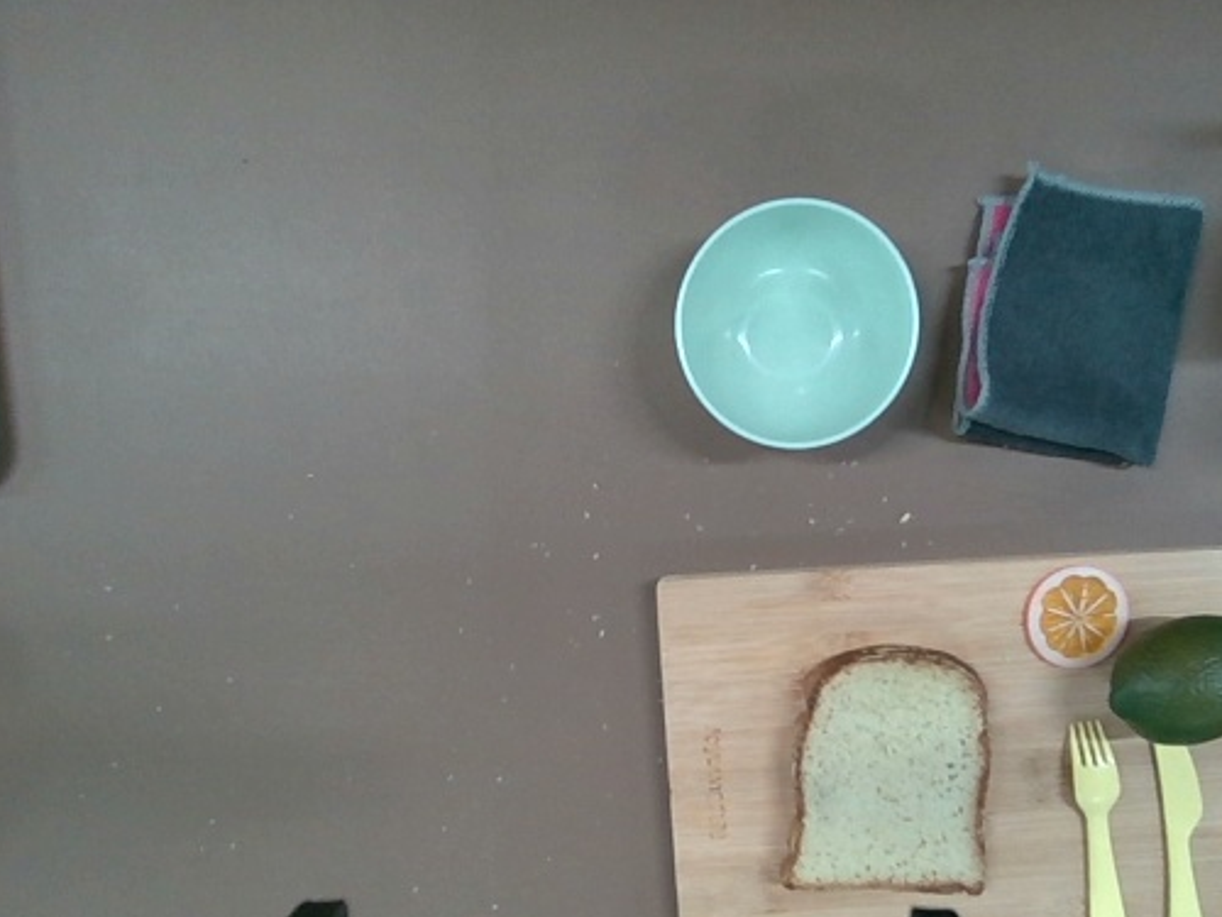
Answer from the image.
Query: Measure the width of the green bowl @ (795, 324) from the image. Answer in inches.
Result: Just about 4.7 in.
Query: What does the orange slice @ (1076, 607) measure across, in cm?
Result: 5.7 cm wide.
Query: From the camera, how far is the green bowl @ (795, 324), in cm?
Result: It's about 49.9 cm away.
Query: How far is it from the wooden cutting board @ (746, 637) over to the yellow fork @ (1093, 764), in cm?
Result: The distance is about 20.9 cm.
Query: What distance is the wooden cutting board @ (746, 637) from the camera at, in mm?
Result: It's roughly 531 mm from the lens.
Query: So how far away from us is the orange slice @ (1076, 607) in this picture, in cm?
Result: I'd estimate 52.1 cm.
